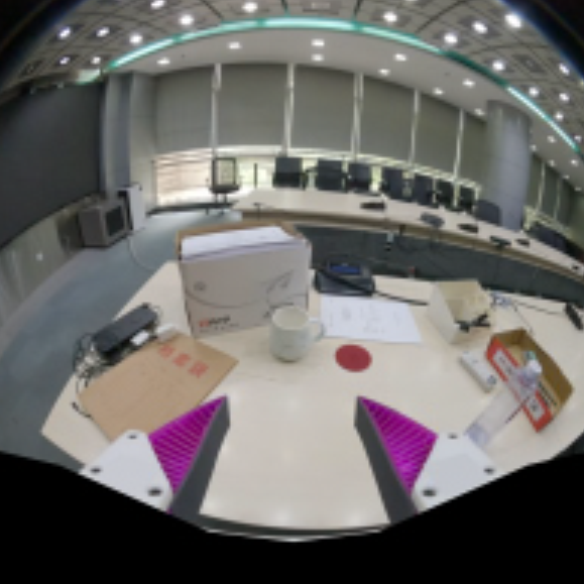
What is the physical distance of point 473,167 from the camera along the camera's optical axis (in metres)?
4.87

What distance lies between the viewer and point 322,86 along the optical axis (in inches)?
154.40

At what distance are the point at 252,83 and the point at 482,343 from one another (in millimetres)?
5315

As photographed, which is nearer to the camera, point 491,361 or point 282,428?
point 282,428

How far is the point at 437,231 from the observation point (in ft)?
5.91

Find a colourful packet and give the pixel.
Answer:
(531,367)

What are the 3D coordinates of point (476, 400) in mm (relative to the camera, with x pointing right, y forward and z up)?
(449, 481, -260)

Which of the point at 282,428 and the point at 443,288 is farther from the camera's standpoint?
the point at 443,288

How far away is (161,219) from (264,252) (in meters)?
4.52

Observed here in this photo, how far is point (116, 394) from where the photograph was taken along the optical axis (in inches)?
17.65

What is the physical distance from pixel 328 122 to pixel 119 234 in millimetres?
4235

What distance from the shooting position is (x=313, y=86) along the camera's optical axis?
3.91 metres

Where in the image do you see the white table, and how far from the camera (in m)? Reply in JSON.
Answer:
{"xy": [288, 449], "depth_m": 0.408}

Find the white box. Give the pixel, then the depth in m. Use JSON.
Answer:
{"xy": [243, 270], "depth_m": 0.594}

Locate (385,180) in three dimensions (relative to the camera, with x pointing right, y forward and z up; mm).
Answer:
(1864, 4726, 2257)

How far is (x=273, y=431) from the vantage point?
0.44 meters

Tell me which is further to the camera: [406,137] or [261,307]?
[406,137]

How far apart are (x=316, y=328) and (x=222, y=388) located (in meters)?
0.30

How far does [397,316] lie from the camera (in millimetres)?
767

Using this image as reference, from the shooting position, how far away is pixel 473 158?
15.567 ft
